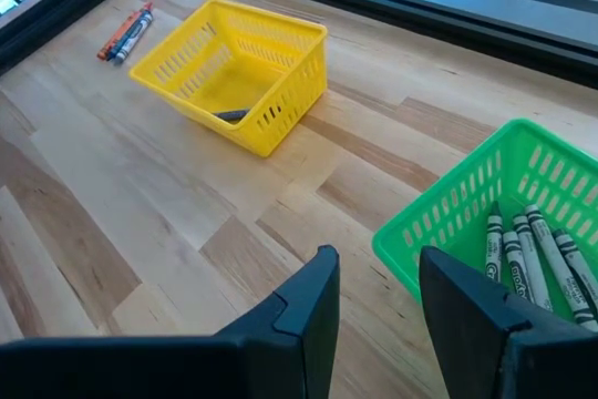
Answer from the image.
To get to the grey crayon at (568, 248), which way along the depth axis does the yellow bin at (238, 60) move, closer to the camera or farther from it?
closer
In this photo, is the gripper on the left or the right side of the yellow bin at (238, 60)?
right
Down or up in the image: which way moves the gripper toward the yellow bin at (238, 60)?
up
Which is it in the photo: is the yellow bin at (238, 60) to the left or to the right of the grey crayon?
left
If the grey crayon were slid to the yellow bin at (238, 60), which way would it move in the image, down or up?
up
